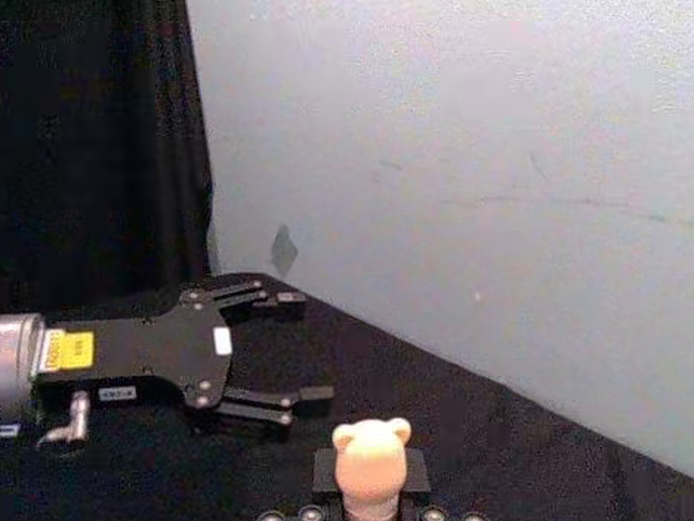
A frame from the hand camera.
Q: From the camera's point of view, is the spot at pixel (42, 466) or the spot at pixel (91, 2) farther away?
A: the spot at pixel (91, 2)
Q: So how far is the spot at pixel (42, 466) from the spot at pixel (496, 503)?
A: 330mm
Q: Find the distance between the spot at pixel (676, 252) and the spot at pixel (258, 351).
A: 398mm
